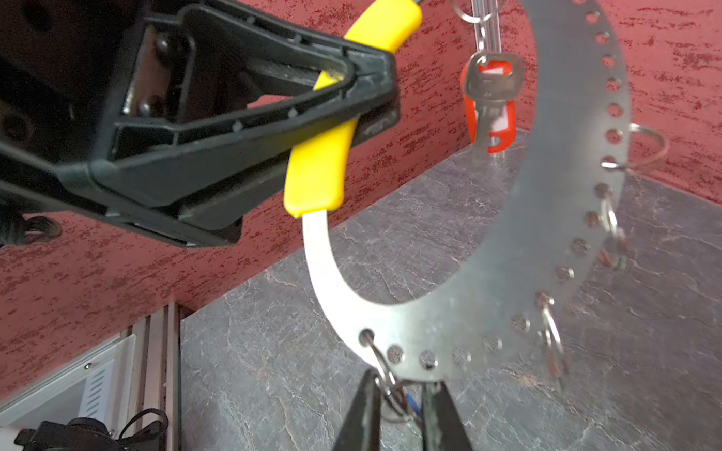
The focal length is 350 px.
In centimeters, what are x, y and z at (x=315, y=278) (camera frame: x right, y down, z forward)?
(-1.2, 1.3, 9.8)

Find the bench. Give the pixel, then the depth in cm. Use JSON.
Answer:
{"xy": [711, 346], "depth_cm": 32.0}

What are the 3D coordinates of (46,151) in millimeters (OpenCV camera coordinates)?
(-79, -18, 95)

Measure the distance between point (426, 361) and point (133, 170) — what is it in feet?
0.281

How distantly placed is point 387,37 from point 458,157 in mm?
610

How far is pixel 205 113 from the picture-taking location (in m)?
0.111

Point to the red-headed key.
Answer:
(490, 115)

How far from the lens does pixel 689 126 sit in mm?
418

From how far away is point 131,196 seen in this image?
10.1cm

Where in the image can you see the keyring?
(577, 132)

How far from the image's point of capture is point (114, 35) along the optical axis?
0.102m

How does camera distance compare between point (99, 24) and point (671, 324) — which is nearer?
point (99, 24)

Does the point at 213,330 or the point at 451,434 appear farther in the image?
the point at 213,330

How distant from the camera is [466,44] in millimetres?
657

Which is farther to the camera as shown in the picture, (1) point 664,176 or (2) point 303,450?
(1) point 664,176

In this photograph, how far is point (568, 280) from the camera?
84 millimetres

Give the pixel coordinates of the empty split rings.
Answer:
[552, 341]

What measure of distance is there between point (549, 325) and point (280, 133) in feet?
0.276

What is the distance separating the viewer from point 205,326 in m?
0.583

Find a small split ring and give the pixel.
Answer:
(390, 392)

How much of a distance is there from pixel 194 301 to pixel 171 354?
0.397ft

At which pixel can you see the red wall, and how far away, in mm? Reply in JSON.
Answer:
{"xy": [711, 25], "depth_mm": 341}

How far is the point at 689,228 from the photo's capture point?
40.8cm
